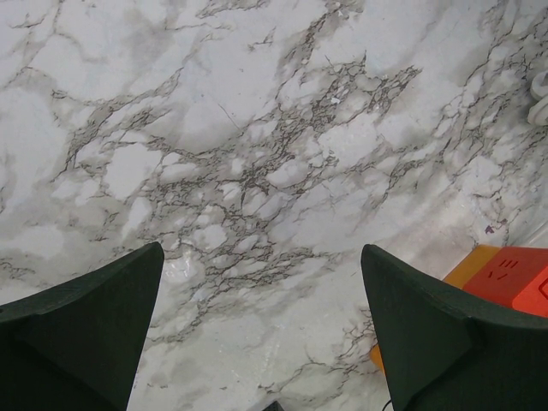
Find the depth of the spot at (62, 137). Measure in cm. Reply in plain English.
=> The range from the camera to the spot at (62, 137) is 30.6cm.
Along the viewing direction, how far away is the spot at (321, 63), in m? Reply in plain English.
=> The range from the camera to the spot at (321, 63) is 0.322m.
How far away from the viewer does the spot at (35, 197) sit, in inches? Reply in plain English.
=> From where the picture was taken, the spot at (35, 197) is about 11.9in away.
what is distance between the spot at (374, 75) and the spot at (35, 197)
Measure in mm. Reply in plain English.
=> distance from the spot at (374, 75) to the spot at (35, 197) is roughly 337mm
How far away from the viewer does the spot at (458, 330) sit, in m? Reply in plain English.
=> The z-distance from the camera to the spot at (458, 330) is 0.071m.
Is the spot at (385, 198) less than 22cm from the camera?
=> Nope
